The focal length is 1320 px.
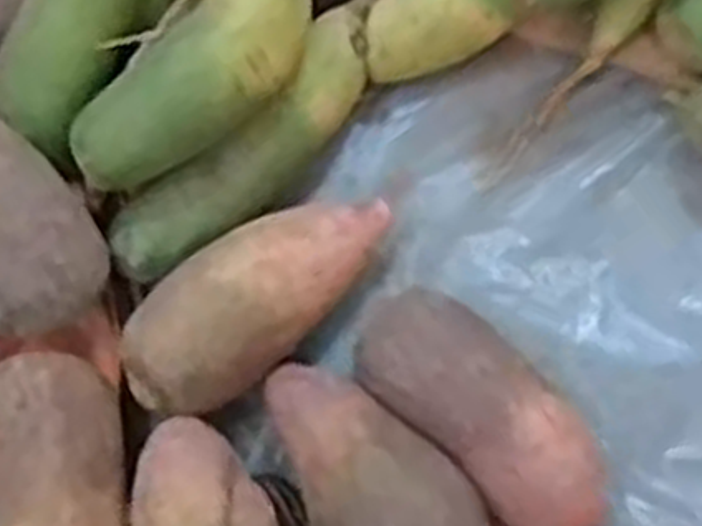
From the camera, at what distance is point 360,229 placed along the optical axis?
69.8cm

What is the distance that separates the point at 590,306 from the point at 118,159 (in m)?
0.264

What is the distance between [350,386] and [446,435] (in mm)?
53

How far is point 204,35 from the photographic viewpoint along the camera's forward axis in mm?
653

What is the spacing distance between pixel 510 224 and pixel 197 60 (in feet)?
0.653

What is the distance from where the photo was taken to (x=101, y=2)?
68.9cm

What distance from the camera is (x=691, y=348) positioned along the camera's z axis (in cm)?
71.4

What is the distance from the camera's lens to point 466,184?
741mm

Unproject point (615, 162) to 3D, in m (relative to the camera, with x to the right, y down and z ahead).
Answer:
(0.147, -0.056, 0.748)

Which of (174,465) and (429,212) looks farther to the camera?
(429,212)

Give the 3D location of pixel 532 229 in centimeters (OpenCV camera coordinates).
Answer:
(9.9, -1.9, 73.2)

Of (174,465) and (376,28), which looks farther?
(376,28)

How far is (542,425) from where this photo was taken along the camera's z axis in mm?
640

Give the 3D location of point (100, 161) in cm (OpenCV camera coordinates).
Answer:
(-12.5, -5.1, 65.6)

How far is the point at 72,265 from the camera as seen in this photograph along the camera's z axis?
64.7 cm

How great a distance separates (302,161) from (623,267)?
0.184 metres

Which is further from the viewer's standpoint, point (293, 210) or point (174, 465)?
point (293, 210)

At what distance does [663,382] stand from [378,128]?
210mm

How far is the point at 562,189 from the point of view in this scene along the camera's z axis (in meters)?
0.741

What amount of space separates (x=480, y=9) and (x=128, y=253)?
23.5 centimetres

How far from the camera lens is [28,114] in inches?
26.97
